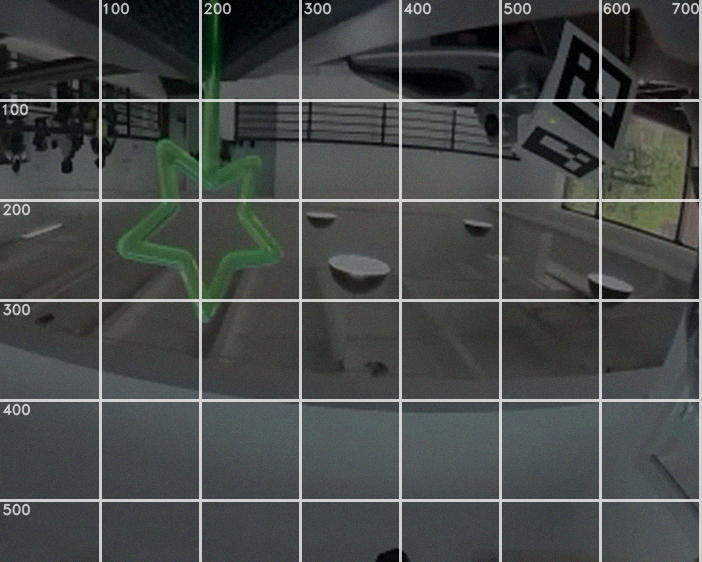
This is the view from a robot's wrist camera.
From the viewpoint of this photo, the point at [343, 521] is 140 centimetres away.
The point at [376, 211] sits 651 centimetres from the camera.
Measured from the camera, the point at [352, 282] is 277 centimetres away.
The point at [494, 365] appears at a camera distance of 446 centimetres.
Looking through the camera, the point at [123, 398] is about 109 centimetres away.
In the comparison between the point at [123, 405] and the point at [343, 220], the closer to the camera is the point at [123, 405].
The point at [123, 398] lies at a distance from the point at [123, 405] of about 4 centimetres.
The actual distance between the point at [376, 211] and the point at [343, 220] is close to 65 centimetres.
